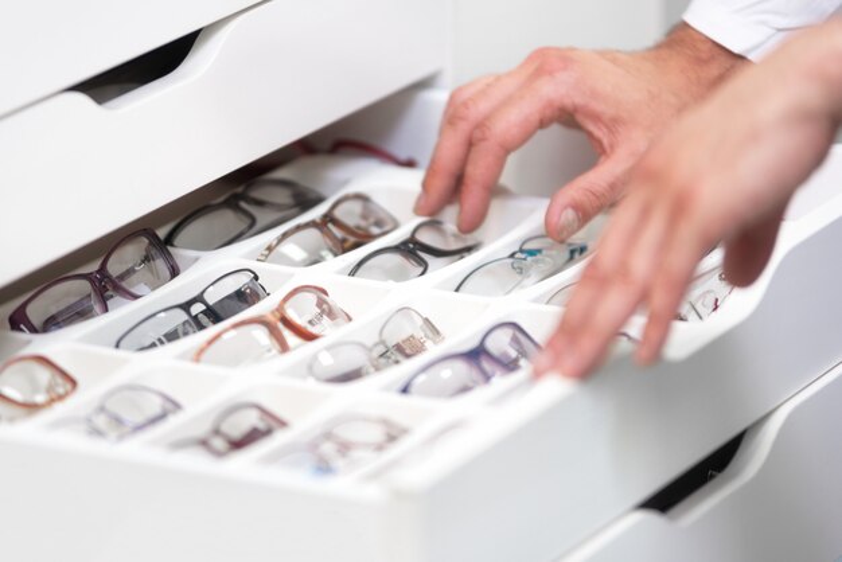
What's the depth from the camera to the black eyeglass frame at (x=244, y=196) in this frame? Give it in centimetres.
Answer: 165 centimetres
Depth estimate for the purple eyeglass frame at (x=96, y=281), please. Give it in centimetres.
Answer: 148 centimetres
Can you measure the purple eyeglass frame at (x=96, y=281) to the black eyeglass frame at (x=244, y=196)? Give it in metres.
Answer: 0.20 metres
